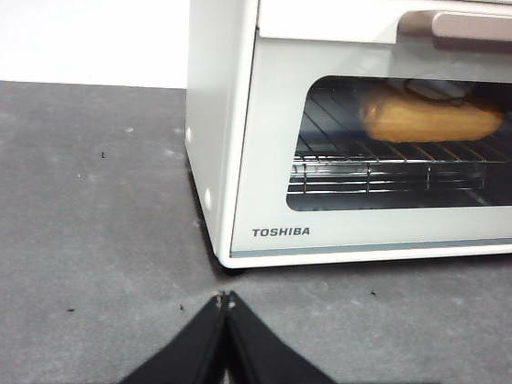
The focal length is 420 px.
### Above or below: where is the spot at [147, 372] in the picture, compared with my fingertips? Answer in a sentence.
The spot at [147, 372] appears below the fingertips in the picture.

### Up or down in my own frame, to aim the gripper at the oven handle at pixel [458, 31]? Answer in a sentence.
In the tool frame, the vertical direction toward the oven handle at pixel [458, 31] is up.

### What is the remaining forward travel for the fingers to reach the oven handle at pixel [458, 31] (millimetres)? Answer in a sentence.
The axial distance from the jaws to the oven handle at pixel [458, 31] is 107 millimetres.

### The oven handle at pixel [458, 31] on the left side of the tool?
Nope.

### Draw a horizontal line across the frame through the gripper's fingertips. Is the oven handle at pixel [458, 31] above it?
Yep.

